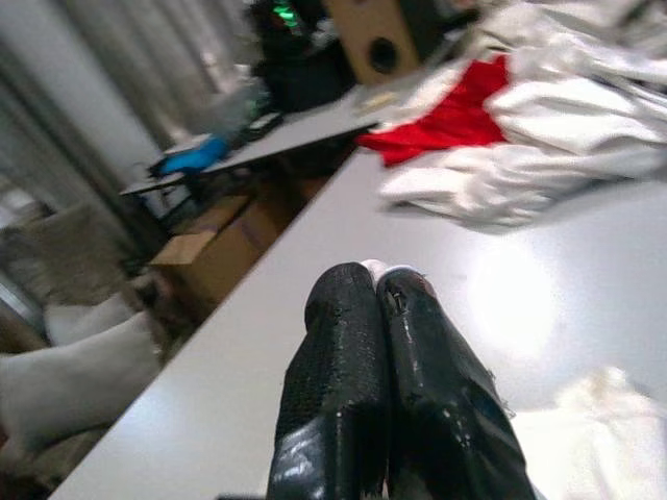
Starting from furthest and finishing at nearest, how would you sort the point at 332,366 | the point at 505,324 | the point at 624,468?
the point at 505,324, the point at 624,468, the point at 332,366

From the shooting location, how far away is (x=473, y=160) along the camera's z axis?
628 mm

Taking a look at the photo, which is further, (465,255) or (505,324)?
(465,255)

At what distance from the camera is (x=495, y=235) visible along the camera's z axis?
52.6 cm

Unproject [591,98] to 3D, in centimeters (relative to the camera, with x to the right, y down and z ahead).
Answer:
(32.1, -19.3, 53.1)

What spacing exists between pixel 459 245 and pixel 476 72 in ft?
1.297

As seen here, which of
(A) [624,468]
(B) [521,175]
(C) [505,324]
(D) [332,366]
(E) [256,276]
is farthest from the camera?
(E) [256,276]

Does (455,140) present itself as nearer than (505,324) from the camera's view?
No

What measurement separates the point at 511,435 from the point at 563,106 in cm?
60.9

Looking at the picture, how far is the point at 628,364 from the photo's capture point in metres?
0.329

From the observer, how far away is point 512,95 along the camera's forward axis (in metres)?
0.648

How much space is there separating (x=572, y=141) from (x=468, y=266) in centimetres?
20.1

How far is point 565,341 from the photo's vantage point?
36.8cm

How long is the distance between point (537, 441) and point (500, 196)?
0.319 metres

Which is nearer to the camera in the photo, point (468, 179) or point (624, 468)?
point (624, 468)

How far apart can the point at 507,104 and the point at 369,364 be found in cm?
68.2

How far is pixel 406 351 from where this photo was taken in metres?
0.065

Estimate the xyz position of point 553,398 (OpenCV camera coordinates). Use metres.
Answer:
(0.164, 0.111, 0.319)

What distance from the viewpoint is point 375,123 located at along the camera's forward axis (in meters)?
1.072

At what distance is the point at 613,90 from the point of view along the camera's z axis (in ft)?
1.726

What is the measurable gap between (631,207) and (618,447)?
0.952 ft

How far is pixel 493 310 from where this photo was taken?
0.435 meters

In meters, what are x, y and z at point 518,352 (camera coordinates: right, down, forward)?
(0.163, 0.091, 0.380)
